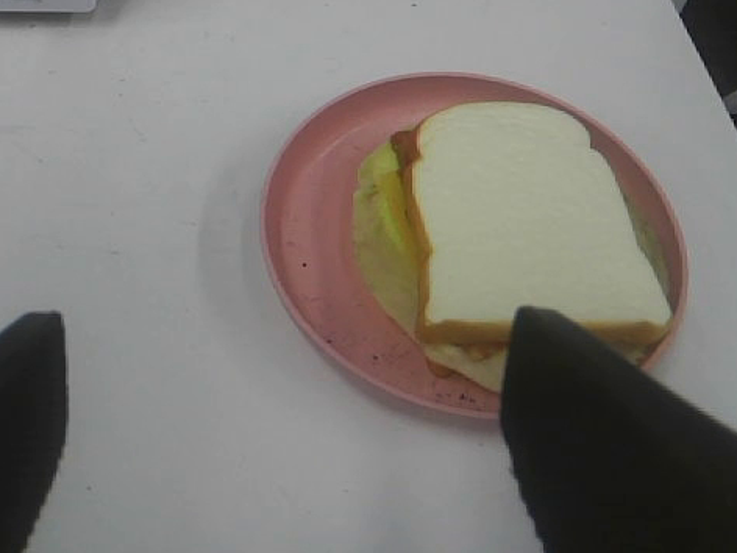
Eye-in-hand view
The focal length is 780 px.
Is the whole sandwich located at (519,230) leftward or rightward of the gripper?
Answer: right
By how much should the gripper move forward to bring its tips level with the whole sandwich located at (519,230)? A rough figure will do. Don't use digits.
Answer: twenty-two centimetres
